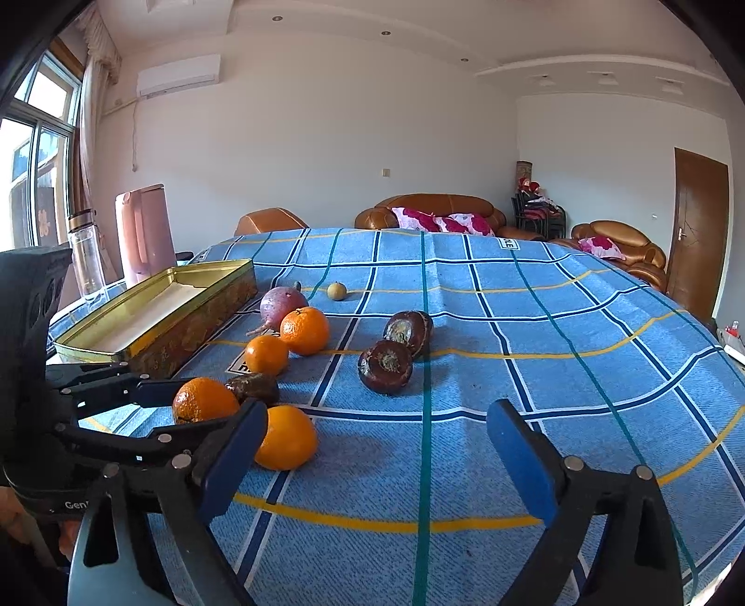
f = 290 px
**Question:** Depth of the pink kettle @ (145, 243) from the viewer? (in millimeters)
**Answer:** 421mm

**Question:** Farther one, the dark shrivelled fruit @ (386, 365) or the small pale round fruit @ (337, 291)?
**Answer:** the small pale round fruit

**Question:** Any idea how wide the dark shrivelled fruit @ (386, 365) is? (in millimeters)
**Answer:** 39mm

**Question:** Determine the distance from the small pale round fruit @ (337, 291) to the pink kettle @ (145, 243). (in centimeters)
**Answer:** 43.3cm

